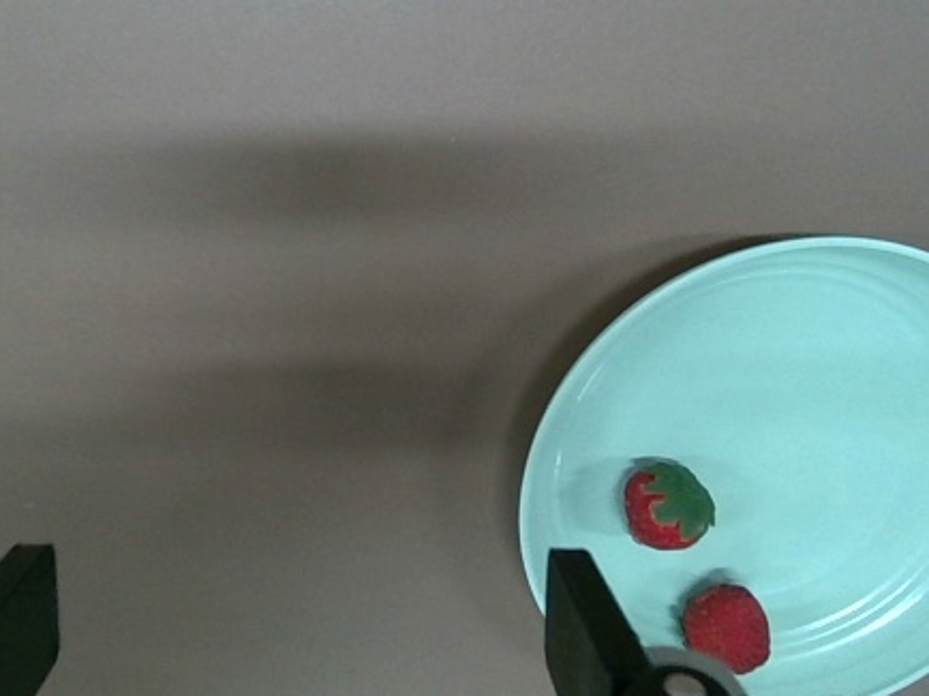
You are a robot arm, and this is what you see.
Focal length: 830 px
Prompt: How far is the strawberry at <671, 508> from me, looking through this camera in cm? Roughly is fine. Digits only.
Response: 29

Prompt: I'd like to know the width of the strawberry at <671, 508>. Report lengths in cm. Roughly is fine. Digits only.
Response: 3

Prompt: Depth reading at the mint-green plate at <842, 382> in cm? Roughly is fine. Digits only.
Response: 31

